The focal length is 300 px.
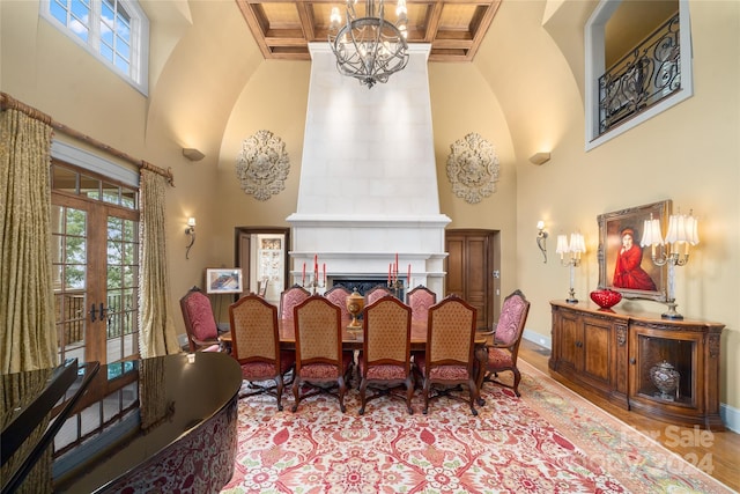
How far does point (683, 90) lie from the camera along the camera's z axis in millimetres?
2764

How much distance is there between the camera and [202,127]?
17.5ft

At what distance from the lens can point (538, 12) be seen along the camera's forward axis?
13.9 feet

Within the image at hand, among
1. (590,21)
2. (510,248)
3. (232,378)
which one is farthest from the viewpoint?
(510,248)

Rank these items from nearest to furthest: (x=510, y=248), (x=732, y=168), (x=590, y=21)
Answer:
(x=732, y=168) → (x=590, y=21) → (x=510, y=248)

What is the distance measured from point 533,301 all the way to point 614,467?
3.69 meters

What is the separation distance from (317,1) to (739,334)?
6.24 m

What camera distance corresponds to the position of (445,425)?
2.46m

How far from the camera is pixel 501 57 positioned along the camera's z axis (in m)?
5.28

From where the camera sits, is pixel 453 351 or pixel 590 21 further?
pixel 590 21

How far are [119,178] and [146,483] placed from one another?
4.05m

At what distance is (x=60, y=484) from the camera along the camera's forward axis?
0.79 m

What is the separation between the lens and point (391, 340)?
2.57 meters

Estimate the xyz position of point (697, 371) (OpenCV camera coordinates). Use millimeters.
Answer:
(2638, 1005, 2387)

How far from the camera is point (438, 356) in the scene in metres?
2.60

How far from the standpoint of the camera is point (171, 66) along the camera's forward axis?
164 inches

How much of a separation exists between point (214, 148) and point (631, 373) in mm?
7042

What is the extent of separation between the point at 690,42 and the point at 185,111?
629cm

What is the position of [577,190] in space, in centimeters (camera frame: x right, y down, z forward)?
(305, -83, 436)

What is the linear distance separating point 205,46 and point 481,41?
4679 mm

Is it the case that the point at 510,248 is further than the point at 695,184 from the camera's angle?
Yes

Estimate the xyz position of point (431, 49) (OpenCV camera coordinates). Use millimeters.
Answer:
(1188, -3797, 5695)

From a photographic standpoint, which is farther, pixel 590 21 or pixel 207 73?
pixel 207 73
